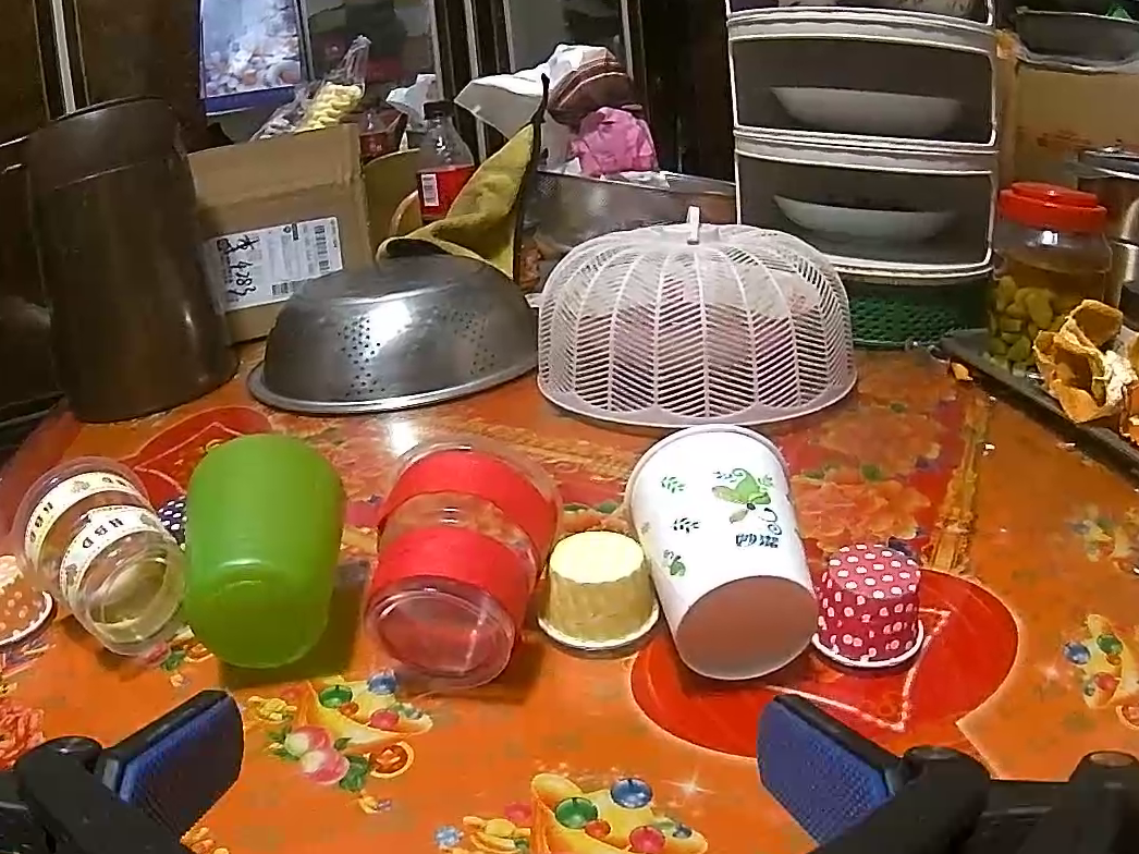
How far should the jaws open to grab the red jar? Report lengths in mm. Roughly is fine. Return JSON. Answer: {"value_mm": 59}
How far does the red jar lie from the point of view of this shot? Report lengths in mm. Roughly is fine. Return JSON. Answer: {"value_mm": 286}
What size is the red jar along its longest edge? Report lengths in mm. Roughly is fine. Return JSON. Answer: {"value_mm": 92}
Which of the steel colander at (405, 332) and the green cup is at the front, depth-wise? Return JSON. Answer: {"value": "green cup"}
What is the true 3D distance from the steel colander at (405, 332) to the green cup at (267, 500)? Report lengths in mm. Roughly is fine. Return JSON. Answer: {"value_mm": 286}
